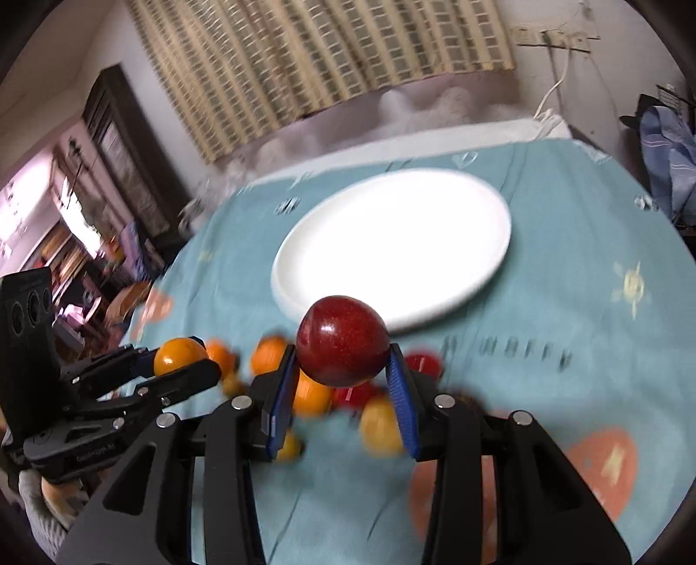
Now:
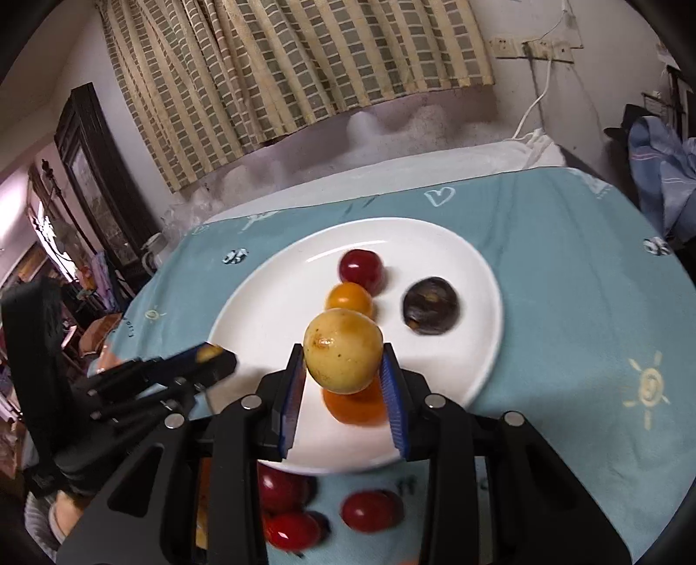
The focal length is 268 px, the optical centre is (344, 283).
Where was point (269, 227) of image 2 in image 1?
[316, 184]
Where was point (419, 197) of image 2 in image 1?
[448, 159]
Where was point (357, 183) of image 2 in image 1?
[394, 149]
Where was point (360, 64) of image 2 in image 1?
[391, 47]
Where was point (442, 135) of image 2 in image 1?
[467, 114]
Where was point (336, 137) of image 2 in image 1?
[368, 114]
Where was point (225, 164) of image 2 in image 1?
[261, 136]
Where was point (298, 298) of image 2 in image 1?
[352, 229]
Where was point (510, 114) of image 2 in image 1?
[531, 98]
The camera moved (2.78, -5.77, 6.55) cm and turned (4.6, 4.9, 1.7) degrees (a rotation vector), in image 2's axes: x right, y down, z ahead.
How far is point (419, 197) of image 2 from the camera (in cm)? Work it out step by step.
Same point in image 1: (448, 159)
Lens distortion: too large to triangulate
Estimated depth ≈ 34.9 cm
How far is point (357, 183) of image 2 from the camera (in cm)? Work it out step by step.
Same point in image 1: (394, 149)
Lens distortion: too large to triangulate
Estimated depth ≈ 46.4 cm
